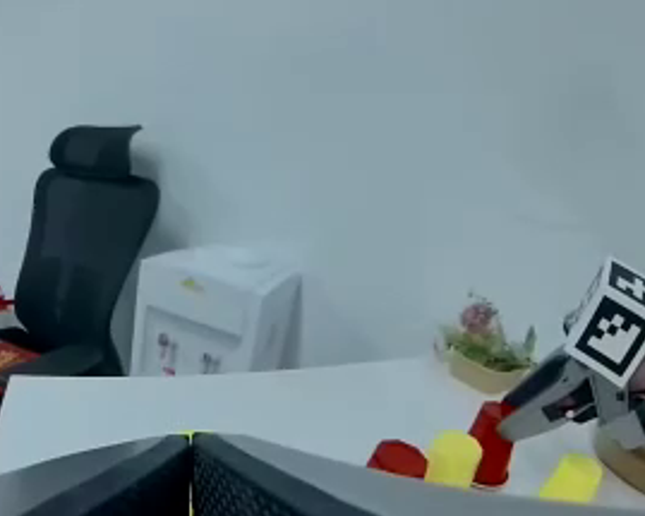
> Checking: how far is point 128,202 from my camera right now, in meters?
0.848
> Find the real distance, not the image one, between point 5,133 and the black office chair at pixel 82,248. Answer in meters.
0.953
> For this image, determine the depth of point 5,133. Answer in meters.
1.150
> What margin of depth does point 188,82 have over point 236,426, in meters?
0.557
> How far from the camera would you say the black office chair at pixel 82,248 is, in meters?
0.853
